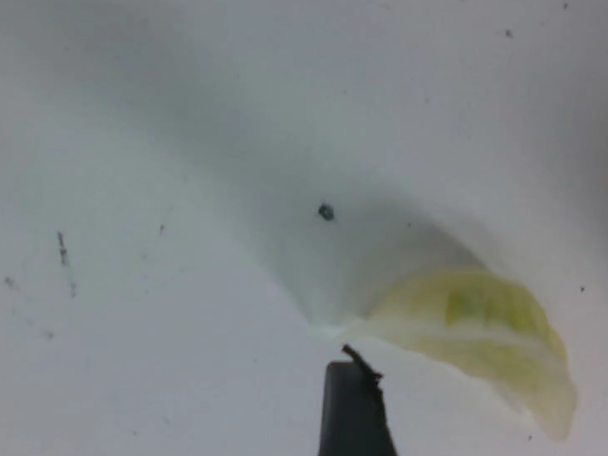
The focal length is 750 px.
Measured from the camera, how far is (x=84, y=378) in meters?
0.163

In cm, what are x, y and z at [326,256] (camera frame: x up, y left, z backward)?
(-0.7, -0.5, -18.0)

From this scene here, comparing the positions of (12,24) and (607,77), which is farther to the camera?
(607,77)

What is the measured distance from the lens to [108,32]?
16.3 centimetres

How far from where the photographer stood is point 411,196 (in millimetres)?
187

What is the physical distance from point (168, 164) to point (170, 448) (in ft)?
0.214

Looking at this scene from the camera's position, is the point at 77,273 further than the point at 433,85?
No

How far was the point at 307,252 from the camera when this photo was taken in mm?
179

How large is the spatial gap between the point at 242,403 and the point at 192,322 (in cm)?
2.3

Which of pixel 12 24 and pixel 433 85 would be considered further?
pixel 433 85

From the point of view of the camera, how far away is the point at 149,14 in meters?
0.166

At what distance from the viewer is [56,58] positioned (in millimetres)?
160

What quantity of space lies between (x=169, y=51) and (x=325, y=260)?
61 mm

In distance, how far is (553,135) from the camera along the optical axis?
199mm

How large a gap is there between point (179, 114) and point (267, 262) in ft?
0.131

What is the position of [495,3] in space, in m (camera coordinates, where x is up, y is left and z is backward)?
(0.056, -0.047, -0.193)

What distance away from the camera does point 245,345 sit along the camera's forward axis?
0.175m

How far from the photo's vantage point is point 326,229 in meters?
0.180

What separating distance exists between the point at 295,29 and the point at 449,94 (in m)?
0.042

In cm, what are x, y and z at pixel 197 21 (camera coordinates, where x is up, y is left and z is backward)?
(4.7, 2.4, -17.0)

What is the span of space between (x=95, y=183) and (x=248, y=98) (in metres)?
0.040
